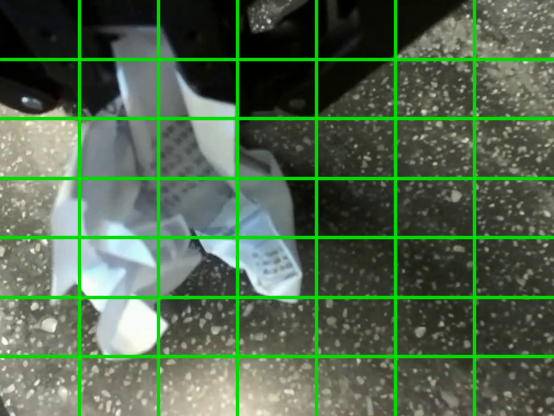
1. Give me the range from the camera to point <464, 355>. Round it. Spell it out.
Sixteen centimetres
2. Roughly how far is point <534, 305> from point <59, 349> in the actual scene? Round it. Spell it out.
Seventeen centimetres
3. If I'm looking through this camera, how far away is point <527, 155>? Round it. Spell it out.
Eighteen centimetres
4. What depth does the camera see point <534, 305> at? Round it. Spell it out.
Sixteen centimetres
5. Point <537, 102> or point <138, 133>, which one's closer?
Point <138, 133>
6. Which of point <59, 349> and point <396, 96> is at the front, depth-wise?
Point <59, 349>
